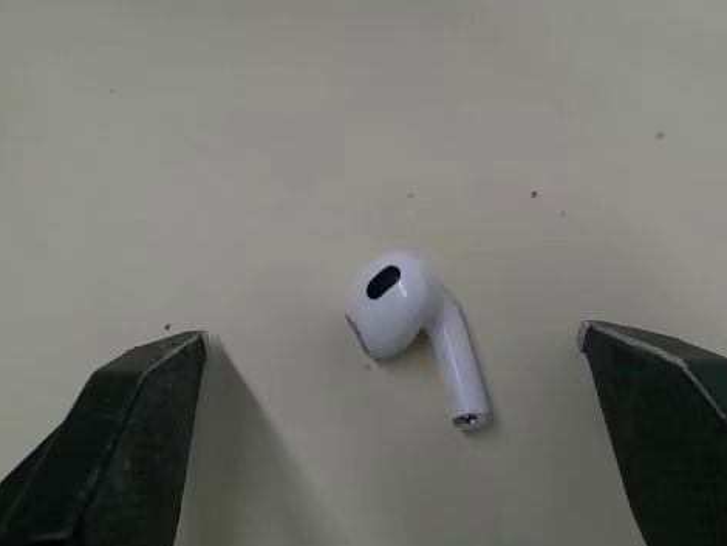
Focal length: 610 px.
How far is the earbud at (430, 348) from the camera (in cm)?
10.4
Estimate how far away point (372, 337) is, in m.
0.101
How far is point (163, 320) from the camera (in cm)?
11.0
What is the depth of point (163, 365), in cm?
8.2
